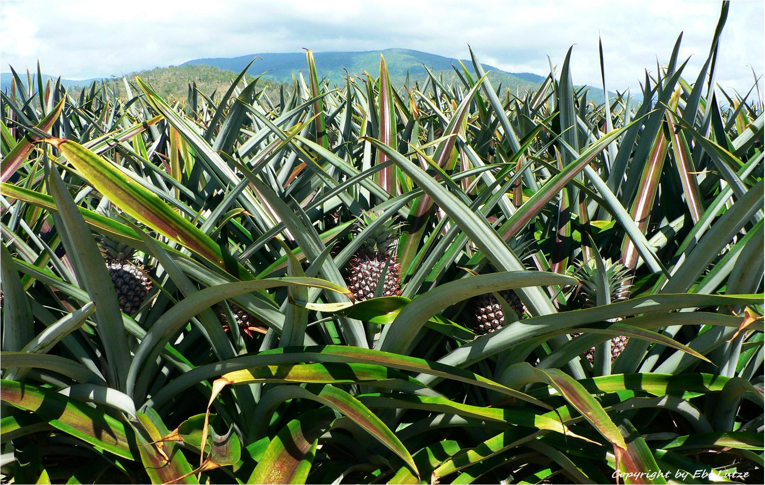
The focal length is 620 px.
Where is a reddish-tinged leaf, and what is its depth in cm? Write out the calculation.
Position in the image: (144, 204)
Edge pixels: (47, 138), (251, 279)
Apparent span = sqrt((251 - 47)**2 + (279 - 138)**2) = 248 px
Real span ~ 54.4 cm
Depth = focal length * real span / apparent span = 620 * 54.4 / 248 = 136.0 cm
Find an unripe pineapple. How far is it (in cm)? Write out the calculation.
Position in the image: (616, 296)
Edge pixels: (603, 261), (612, 359)
Apparent span = sqrt((612 - 603)**2 + (359 - 261)**2) = 98 px
Real span ~ 25.4 cm
Depth = focal length * real span / apparent span = 620 * 25.4 / 98 = 160.7 cm
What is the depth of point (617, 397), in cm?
142.1
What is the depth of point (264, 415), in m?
1.428
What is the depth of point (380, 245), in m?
1.606
